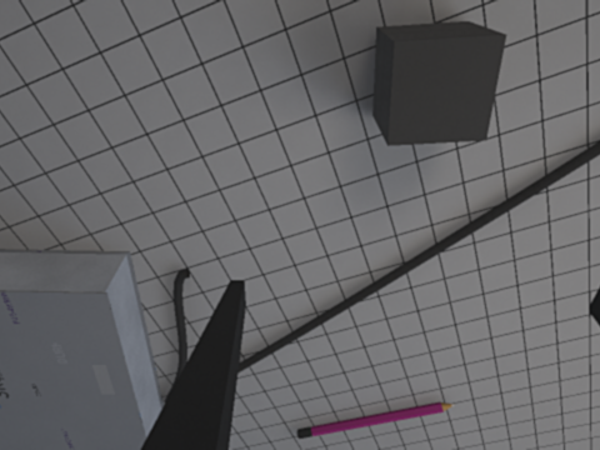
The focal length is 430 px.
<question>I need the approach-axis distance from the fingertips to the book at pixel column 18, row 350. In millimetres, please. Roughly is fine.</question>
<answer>66 millimeters</answer>
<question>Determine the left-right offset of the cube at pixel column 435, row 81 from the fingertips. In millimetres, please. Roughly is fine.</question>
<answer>right by 15 millimeters</answer>
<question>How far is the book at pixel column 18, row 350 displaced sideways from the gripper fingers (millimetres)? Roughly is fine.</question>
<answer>left by 182 millimeters</answer>
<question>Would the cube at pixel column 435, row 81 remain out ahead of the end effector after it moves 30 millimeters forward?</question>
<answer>yep</answer>
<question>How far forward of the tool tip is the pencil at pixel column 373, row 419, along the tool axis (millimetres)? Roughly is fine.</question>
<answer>93 millimeters</answer>
